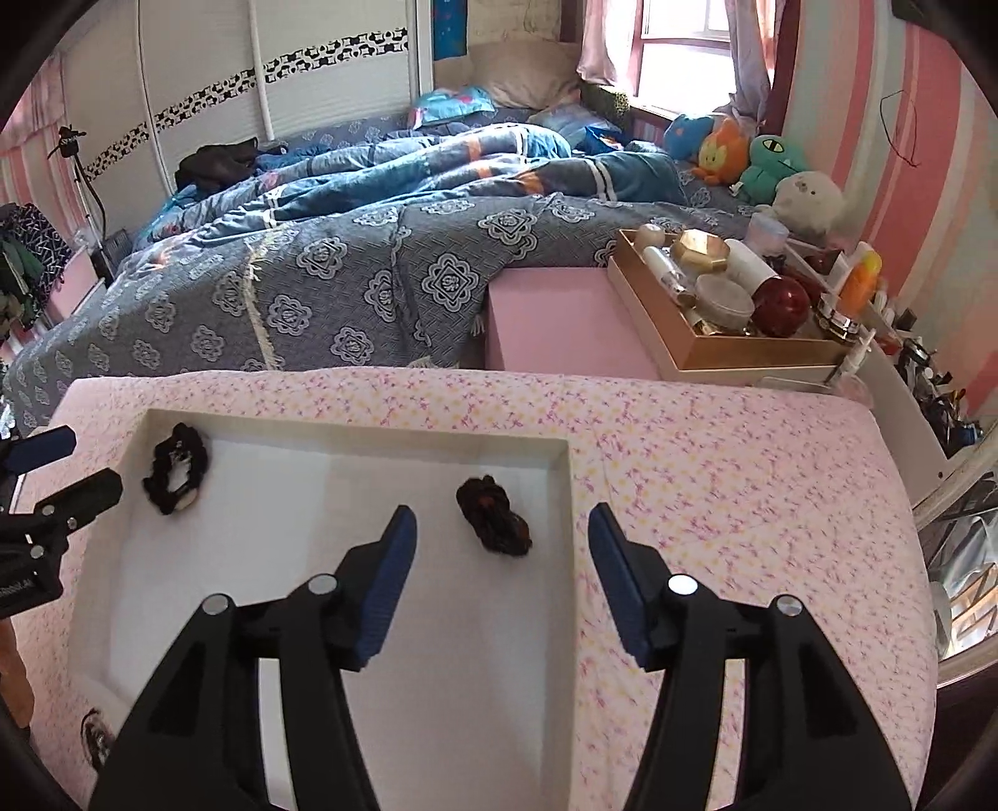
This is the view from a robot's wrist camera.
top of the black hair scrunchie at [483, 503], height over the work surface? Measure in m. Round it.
0.02 m.
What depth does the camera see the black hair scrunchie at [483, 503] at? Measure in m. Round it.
0.19 m.
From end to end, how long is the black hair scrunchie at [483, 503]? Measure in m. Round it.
0.05 m.
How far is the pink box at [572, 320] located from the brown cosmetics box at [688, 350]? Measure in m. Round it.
0.16 m.
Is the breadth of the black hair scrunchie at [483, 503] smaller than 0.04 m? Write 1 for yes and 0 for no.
1
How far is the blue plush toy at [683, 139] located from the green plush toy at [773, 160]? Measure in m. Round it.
0.38 m.
